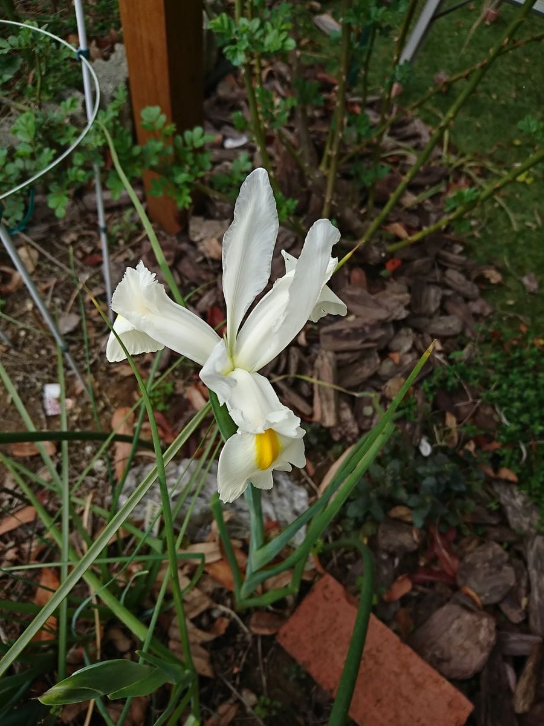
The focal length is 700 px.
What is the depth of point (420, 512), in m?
0.444
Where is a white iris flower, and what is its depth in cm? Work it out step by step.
Location: (245, 340)
Edge pixels: (231, 500), (257, 169)
Span in the image = √((257 − 231)² + (500 − 169)²) = 332 px
Actual span ≈ 12.2 cm
Depth = focal length × actual span / span in the image = 700 × 12.2 / 332 = 25.7 cm
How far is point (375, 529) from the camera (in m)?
0.451
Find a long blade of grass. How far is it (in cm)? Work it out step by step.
Location: (142, 220)
Edge pixels: (98, 120), (184, 305)
Span in the image = √((184 − 98)² + (305 − 120)²) = 204 px
Actual span ≈ 8.9 cm
Depth = focal length × actual span / span in the image = 700 × 8.9 / 204 = 30.5 cm
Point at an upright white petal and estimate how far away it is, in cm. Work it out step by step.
Location: (249, 248)
Edge pixels: (231, 348), (262, 170)
Span in the image = √((262 − 231)² + (348 − 170)²) = 181 px
Actual span ≈ 6.8 cm
Depth = focal length × actual span / span in the image = 700 × 6.8 / 181 = 26.3 cm
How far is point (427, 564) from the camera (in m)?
0.454
